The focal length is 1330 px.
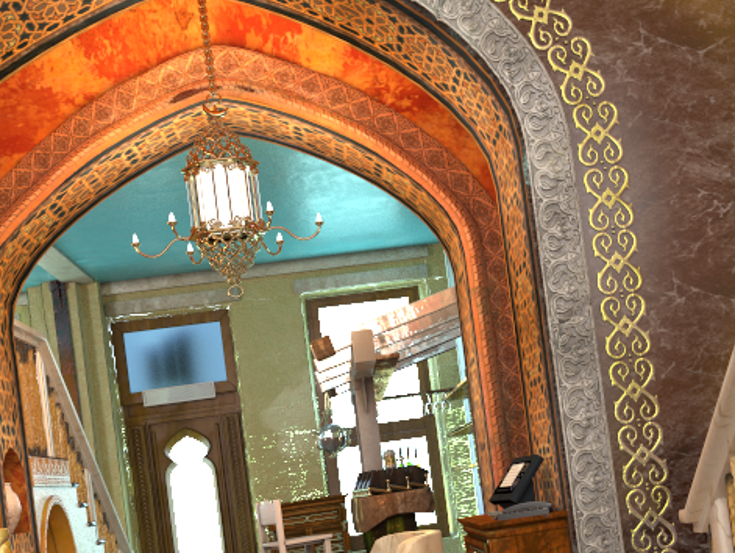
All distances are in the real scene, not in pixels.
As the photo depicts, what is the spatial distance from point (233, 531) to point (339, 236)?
4182 millimetres

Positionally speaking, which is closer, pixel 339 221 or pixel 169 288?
pixel 339 221

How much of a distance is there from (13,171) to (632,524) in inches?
222

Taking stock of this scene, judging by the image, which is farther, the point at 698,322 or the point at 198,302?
the point at 198,302

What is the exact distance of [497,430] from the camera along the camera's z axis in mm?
9924

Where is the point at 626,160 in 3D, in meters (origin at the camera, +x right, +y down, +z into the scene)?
(1.37, -0.62, 7.07)

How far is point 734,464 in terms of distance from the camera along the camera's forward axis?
5389 mm

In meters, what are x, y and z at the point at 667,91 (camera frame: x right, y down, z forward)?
(1.59, -0.99, 7.13)

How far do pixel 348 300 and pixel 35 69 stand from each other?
8.39 meters

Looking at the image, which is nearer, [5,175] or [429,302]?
[5,175]

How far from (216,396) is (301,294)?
175 centimetres

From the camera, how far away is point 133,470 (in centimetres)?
1773

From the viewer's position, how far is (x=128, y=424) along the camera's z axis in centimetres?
1790

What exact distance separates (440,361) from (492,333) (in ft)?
25.8

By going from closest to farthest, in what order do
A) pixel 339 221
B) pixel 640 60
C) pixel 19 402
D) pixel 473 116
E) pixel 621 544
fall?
pixel 621 544 → pixel 640 60 → pixel 473 116 → pixel 19 402 → pixel 339 221

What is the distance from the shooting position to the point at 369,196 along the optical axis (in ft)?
48.3

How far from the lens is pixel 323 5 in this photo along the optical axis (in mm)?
7851

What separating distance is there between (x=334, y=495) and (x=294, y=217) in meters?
3.82

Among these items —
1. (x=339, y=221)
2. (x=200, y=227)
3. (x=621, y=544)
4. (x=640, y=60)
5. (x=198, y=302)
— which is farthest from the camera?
(x=198, y=302)

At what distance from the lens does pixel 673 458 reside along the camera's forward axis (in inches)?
268

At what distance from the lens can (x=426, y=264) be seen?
18107 mm

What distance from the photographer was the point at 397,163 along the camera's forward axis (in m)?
10.3

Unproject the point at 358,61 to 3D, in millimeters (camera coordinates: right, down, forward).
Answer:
(-77, -1598, 10377)
